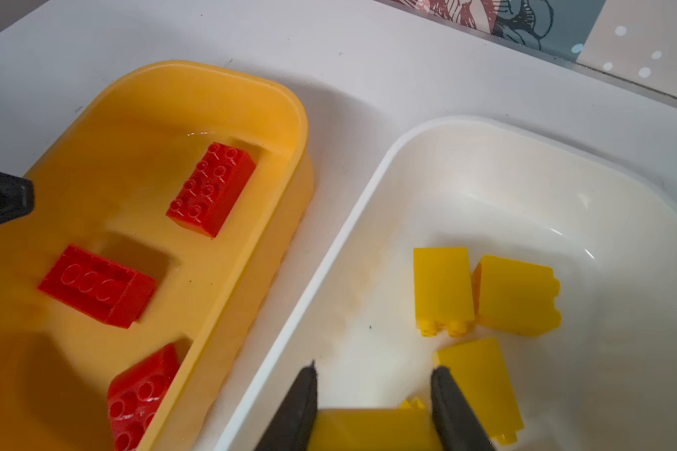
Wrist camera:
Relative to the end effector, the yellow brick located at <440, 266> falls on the right.
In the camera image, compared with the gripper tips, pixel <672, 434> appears lower.
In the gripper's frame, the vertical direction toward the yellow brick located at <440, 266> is down.
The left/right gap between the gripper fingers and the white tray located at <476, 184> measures 7 centimetres right.
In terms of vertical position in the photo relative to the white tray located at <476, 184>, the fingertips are further down.
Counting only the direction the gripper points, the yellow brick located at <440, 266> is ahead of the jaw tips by 9 centimetres.
